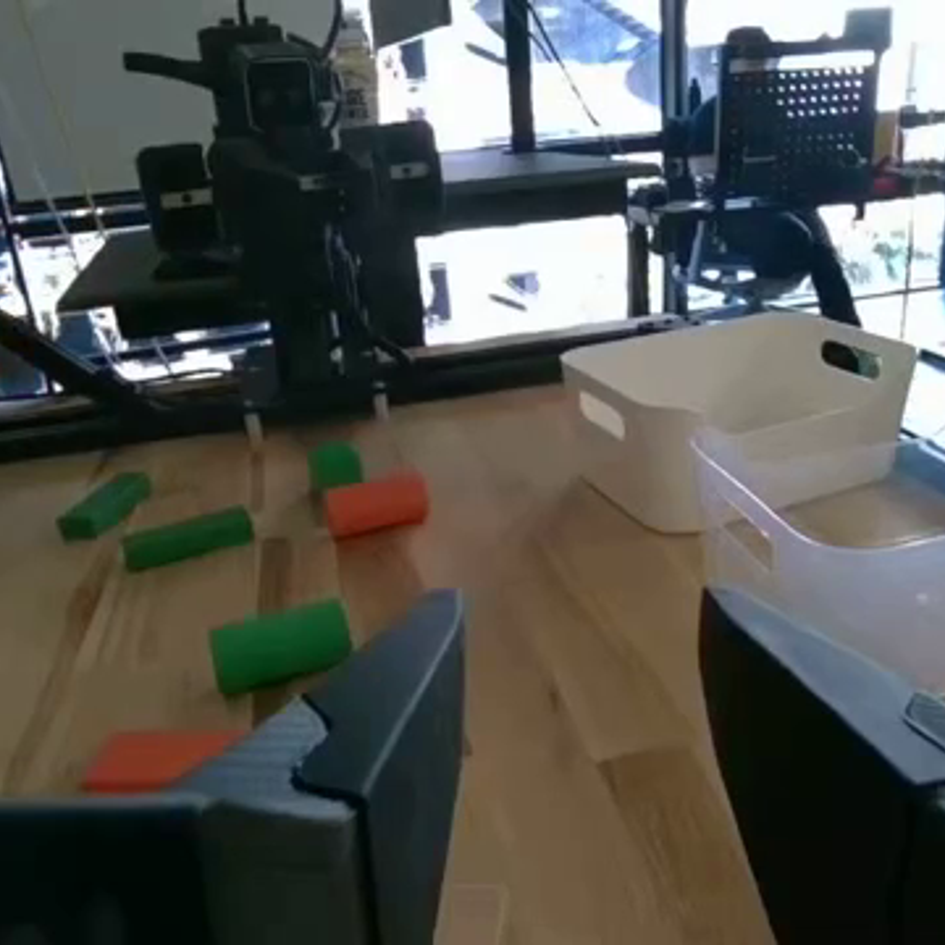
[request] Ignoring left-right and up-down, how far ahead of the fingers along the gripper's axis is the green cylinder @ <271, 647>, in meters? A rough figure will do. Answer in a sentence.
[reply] Depth-wise, along the approach, the green cylinder @ <271, 647> lies in front of the fingers by 0.24 meters.
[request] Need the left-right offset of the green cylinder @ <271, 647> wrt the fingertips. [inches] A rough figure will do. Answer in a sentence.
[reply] The side offset from the fingertips to the green cylinder @ <271, 647> works out to 5 inches to the left.
